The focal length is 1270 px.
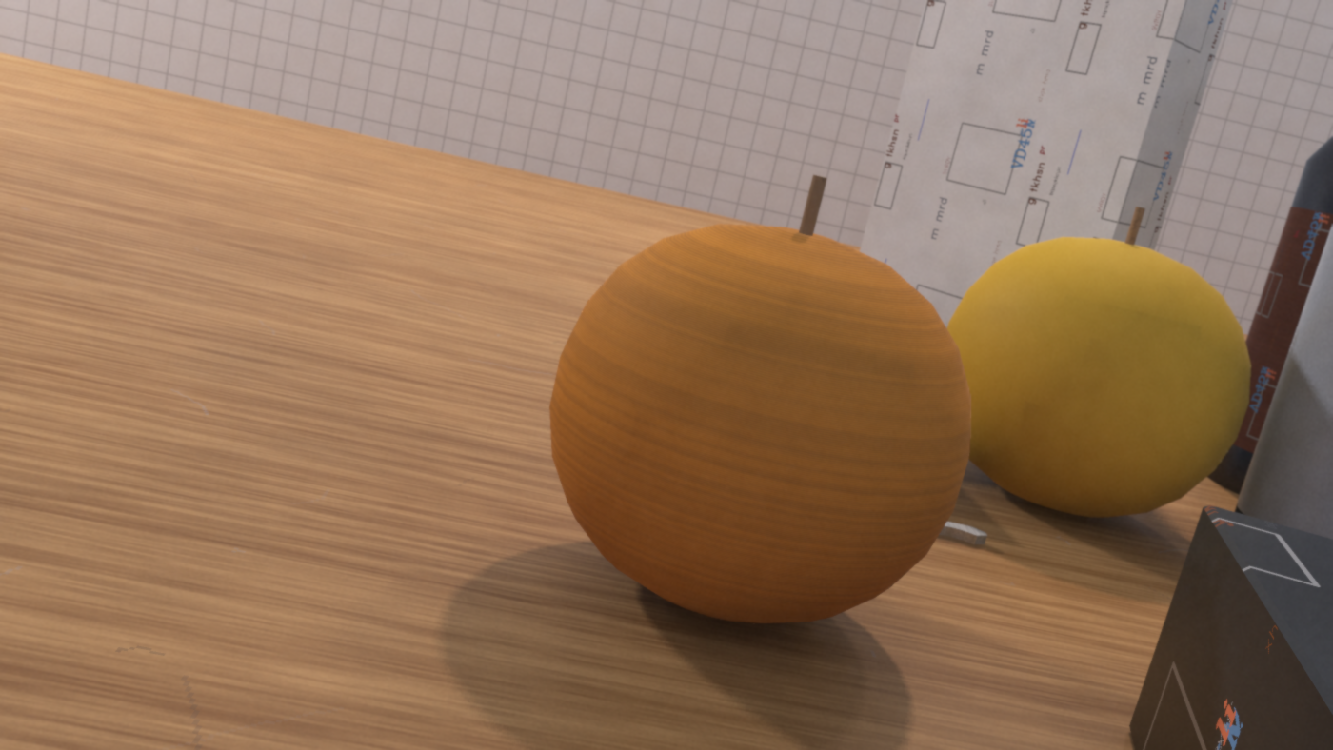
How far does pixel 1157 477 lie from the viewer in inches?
12.67

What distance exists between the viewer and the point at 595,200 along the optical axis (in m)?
0.917

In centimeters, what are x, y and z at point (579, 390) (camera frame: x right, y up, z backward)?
(-1.4, -0.3, -20.8)

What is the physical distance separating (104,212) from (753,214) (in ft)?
2.108

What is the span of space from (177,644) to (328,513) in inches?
2.32

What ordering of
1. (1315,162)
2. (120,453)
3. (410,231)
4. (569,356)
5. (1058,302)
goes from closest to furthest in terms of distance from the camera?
(569,356)
(120,453)
(1058,302)
(1315,162)
(410,231)

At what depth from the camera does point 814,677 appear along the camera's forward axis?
0.210 metres

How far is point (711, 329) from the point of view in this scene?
0.640 feet

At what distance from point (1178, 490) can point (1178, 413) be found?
0.027 metres

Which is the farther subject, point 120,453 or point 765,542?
point 120,453

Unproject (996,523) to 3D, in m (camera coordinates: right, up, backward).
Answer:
(0.085, -0.038, -0.326)

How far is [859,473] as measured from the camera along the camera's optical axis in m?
0.193

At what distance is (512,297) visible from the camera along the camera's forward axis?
478 millimetres

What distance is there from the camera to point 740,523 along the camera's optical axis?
194mm

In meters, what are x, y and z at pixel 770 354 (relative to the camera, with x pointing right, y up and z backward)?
(0.016, 0.003, -0.192)

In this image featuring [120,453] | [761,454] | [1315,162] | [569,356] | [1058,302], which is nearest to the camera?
[761,454]

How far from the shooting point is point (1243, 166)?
40.94 inches

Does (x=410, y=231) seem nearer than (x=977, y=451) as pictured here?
No

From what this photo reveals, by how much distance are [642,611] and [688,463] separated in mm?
39

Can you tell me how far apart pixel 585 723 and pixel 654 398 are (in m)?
0.050

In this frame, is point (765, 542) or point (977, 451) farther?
point (977, 451)

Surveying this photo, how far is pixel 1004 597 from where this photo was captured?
0.890ft

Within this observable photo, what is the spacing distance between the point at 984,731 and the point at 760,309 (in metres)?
0.078
